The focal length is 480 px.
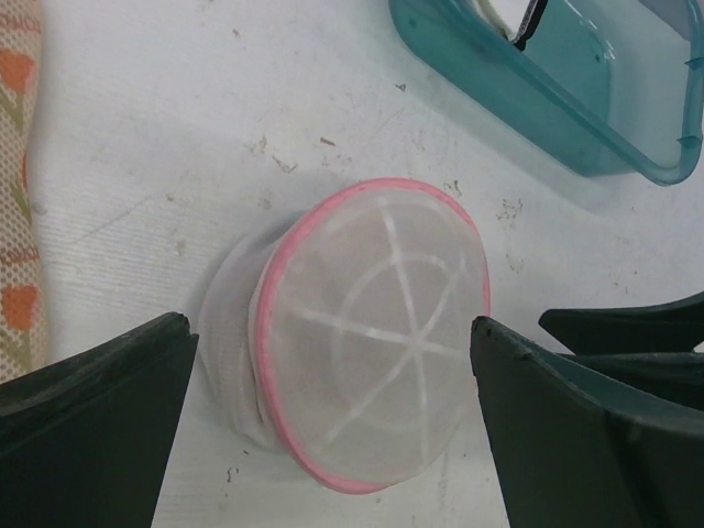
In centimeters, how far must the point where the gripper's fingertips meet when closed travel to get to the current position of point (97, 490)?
7.6

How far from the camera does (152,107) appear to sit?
296 millimetres

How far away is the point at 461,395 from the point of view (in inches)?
10.49

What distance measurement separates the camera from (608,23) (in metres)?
0.548

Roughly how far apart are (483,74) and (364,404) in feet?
0.967

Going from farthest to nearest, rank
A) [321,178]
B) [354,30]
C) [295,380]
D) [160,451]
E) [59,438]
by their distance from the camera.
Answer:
[354,30] > [321,178] > [295,380] > [160,451] > [59,438]

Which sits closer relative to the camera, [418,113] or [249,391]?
[249,391]

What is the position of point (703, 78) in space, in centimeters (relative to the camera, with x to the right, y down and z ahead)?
(36.2, -19.1, 49.2)

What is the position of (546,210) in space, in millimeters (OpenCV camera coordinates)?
(192, -53, 473)

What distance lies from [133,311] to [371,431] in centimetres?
15.4

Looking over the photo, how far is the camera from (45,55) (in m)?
0.270

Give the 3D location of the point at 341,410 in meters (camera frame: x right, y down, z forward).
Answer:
(-0.005, 0.070, 0.226)

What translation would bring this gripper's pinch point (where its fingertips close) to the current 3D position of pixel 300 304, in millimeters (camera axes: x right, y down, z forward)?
(-16, 0, 71)

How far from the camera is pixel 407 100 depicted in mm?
402

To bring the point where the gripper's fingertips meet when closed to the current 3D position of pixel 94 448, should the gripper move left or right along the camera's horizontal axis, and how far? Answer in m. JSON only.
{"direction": "left", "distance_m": 0.043}

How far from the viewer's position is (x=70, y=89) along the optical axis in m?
0.274

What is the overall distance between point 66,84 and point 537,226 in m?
0.400

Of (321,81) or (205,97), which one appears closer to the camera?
(205,97)

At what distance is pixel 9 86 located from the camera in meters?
0.228

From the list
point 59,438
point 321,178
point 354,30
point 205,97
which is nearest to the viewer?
point 59,438

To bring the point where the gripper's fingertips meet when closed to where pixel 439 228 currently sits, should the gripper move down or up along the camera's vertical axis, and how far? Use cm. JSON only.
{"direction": "up", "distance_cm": 3.8}

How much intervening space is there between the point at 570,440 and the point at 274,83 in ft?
1.048

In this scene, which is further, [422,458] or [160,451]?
[422,458]

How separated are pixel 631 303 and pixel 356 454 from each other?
42.6cm

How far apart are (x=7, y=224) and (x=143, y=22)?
0.161 meters

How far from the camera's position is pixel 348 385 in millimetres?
226

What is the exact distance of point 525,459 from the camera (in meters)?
0.102
